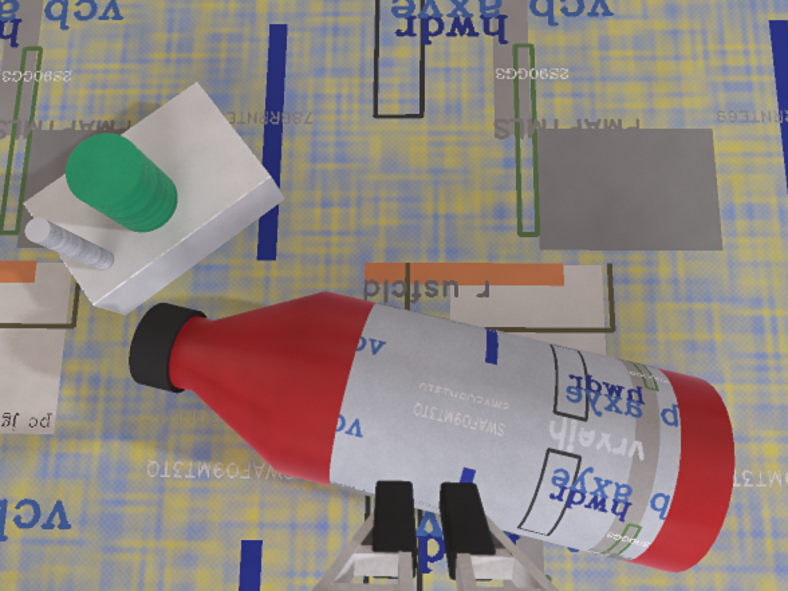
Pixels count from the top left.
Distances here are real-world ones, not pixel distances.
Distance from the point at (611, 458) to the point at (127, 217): 17.8 centimetres
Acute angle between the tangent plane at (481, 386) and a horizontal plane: 18°
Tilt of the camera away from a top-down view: 12°
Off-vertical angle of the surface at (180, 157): 90°
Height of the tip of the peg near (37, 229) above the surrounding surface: 3.6 centimetres
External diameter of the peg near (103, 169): 2.6 centimetres
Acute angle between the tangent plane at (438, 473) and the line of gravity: 58°
